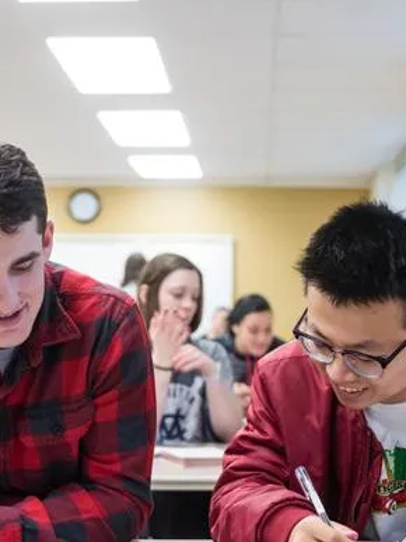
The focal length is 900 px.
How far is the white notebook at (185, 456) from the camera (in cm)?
259.6
